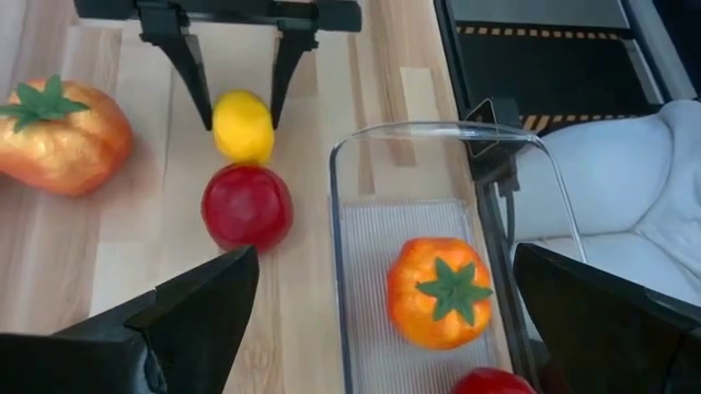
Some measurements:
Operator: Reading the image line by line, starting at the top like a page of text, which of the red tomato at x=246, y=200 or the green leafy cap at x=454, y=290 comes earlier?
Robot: the red tomato
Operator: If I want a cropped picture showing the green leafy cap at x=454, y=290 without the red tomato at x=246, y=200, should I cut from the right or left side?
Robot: left
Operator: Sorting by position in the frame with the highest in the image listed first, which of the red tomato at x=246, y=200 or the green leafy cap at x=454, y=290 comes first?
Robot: the red tomato
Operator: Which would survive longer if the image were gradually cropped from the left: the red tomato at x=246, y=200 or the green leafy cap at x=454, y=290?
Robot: the green leafy cap
